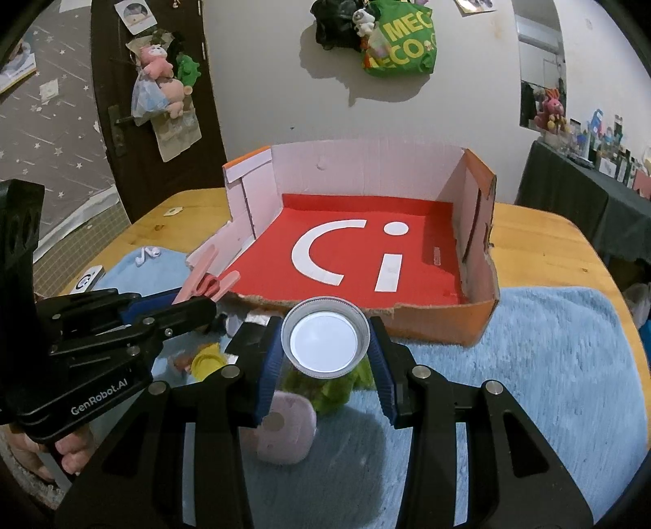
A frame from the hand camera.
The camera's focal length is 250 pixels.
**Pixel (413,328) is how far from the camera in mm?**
Around 170mm.

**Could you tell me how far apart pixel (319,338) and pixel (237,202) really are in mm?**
Around 238mm.

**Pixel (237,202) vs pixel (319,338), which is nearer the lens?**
Pixel (319,338).

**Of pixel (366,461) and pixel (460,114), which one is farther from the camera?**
Pixel (460,114).

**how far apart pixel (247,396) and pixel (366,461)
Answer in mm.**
Around 107mm.

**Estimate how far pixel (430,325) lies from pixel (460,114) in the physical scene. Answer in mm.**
Around 1217mm.

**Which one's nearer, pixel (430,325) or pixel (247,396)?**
Pixel (247,396).

